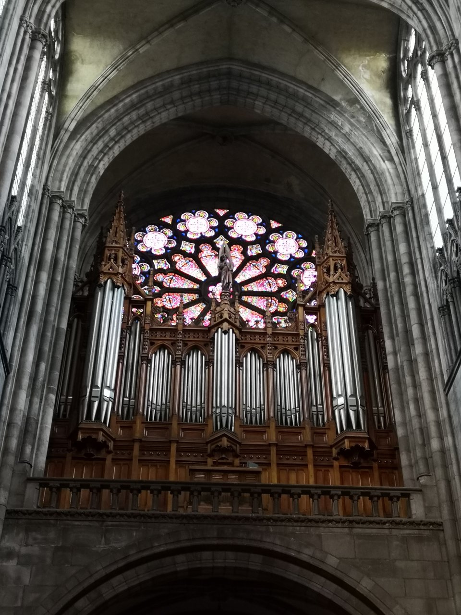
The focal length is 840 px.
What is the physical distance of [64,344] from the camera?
1445 centimetres

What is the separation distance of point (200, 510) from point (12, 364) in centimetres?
350

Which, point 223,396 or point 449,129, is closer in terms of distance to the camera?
point 449,129

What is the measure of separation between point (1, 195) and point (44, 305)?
2.98 meters

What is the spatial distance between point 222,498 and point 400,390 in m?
3.24

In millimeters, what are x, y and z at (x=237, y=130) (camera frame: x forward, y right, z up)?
(19188, 170, 4029)

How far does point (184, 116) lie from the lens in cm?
1877

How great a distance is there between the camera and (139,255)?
18828mm

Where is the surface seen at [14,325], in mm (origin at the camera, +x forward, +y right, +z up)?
(12281, -3154, -263)

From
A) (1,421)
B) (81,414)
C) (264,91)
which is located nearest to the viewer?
(1,421)

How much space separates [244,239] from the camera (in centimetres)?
1955

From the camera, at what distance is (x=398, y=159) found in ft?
50.7

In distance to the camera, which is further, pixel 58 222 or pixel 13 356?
pixel 58 222

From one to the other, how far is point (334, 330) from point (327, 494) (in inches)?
162

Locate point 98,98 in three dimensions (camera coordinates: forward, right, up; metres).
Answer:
(16.08, -2.52, 3.99)

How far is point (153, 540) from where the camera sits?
11.1 m

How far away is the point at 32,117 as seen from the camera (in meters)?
13.9

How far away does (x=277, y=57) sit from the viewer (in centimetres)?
1673

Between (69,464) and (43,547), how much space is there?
9.62 ft

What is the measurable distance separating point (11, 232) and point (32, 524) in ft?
13.1

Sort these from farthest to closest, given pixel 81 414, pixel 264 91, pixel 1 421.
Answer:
1. pixel 264 91
2. pixel 81 414
3. pixel 1 421

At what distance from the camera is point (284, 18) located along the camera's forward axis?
16.2 m

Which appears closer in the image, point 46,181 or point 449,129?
point 449,129
